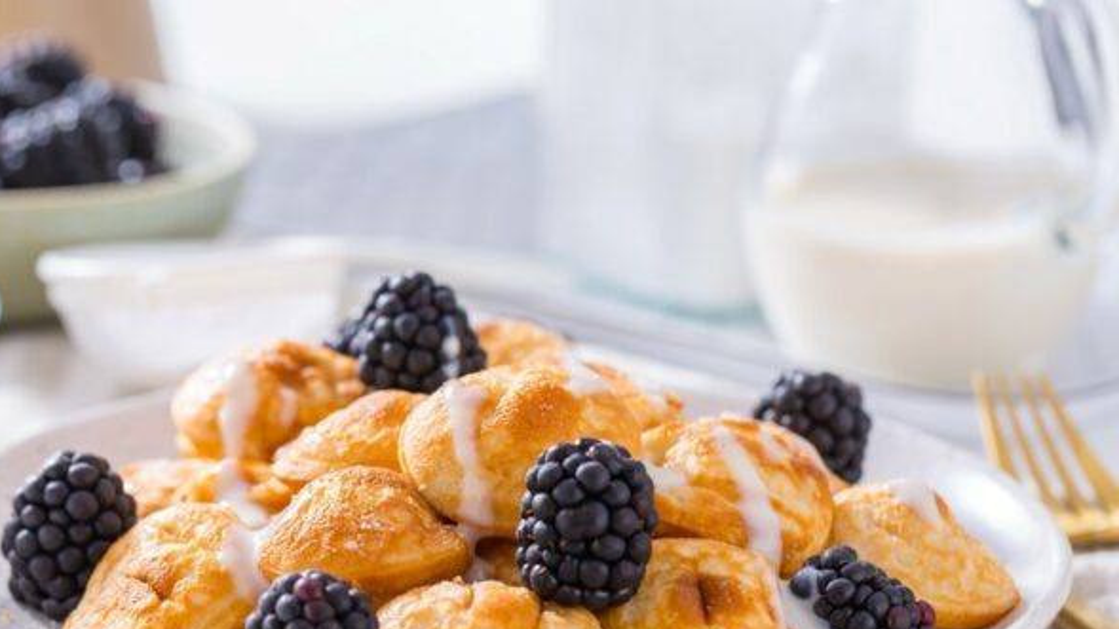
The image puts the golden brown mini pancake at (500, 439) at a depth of 0.563 m.
